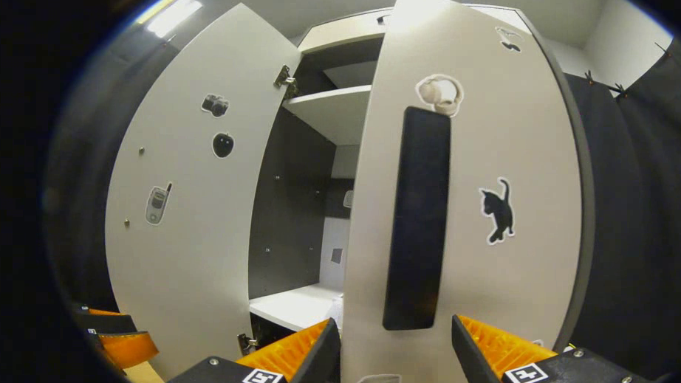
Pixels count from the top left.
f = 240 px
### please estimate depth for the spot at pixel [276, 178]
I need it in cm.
49.3

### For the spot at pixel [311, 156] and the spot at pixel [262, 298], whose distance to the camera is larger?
spot at pixel [311, 156]

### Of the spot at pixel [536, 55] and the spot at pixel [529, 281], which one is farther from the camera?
spot at pixel [536, 55]

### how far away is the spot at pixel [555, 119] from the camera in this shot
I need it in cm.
16.2

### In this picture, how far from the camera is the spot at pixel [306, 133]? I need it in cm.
57.6

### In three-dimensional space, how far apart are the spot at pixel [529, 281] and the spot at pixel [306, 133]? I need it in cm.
56.3

